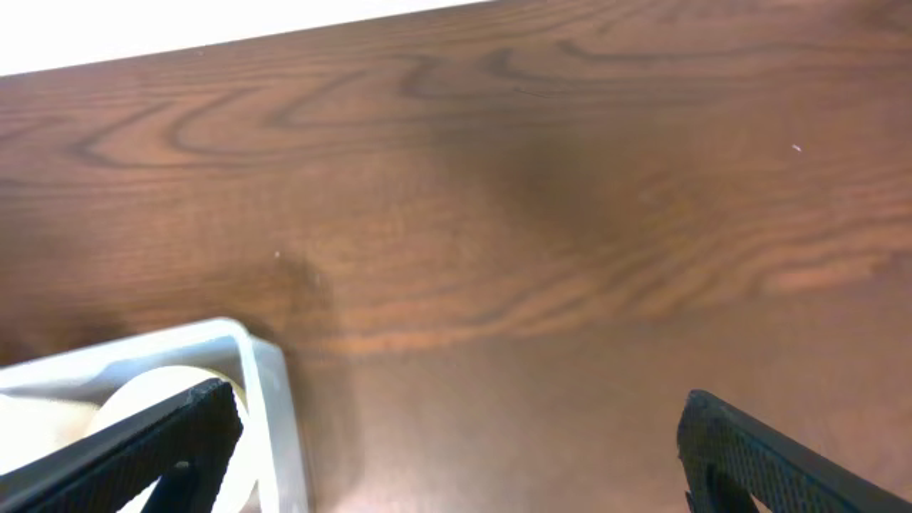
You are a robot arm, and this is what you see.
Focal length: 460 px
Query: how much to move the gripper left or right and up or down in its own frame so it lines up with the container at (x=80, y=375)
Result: left: 25.4 cm, then down: 13.3 cm
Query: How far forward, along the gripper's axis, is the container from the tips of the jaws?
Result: ~17.6 cm
